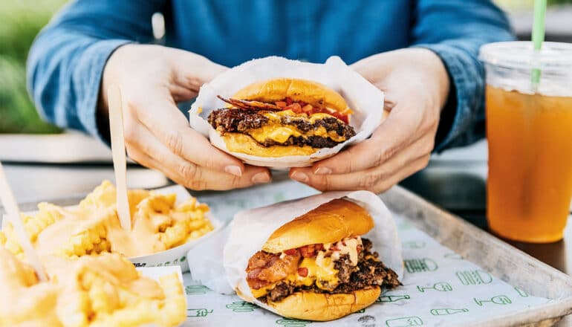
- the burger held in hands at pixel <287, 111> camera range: 22.6 inches.
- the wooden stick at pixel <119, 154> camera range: 23.8 inches.
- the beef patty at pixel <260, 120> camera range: 22.0 inches.
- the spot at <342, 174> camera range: 23.6 inches.
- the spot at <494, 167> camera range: 27.8 inches.
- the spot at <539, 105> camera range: 26.3 inches.
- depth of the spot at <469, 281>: 24.8 inches.
